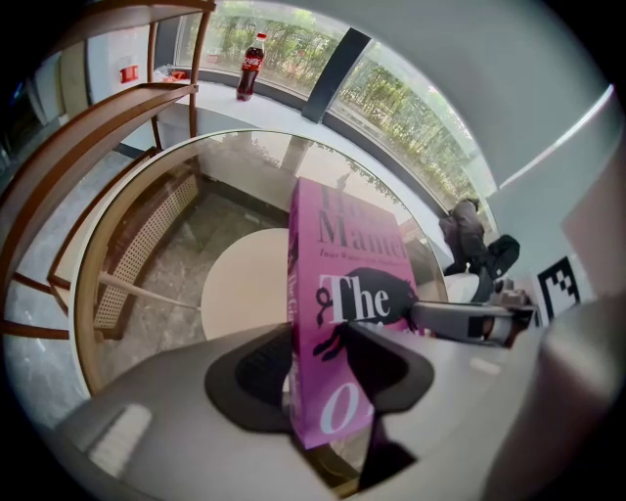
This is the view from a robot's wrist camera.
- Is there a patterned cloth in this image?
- No
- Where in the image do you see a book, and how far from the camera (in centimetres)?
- (x=337, y=295), 11 centimeters
